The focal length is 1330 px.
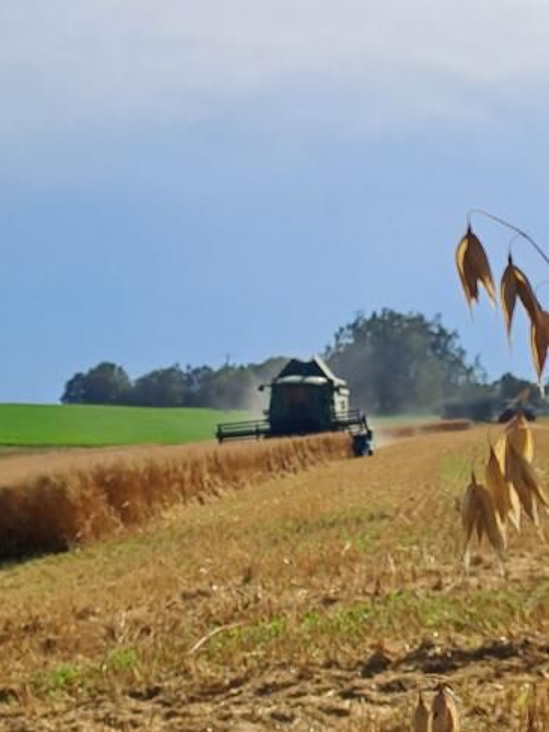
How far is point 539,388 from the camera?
7.85 ft

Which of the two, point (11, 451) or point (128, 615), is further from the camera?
point (11, 451)

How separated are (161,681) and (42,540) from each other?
15142 millimetres

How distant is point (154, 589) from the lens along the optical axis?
553 inches

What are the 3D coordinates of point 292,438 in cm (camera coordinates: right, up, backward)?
(58, -234, -4285)

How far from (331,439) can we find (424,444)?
7622mm

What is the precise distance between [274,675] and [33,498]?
15.9 metres

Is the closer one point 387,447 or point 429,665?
point 429,665

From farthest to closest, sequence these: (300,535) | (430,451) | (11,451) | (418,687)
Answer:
(11,451)
(430,451)
(300,535)
(418,687)

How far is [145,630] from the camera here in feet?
37.6

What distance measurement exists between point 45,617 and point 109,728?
4384 mm

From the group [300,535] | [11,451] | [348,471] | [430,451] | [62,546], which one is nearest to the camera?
[300,535]

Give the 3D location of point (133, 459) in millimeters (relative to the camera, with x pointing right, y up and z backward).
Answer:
(-3117, -2072, -29392)

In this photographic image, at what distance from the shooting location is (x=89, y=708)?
353 inches

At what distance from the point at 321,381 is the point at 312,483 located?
2415cm

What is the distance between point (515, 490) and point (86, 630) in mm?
9676

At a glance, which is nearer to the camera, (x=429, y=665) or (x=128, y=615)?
(x=429, y=665)

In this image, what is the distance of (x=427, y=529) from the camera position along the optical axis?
16.4 meters

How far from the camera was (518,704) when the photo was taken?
726 cm

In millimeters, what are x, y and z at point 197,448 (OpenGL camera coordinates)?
(-1926, -2095, -33470)

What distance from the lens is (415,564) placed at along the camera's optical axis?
13.1 meters

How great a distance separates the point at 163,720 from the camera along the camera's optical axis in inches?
331

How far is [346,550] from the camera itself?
1487 centimetres
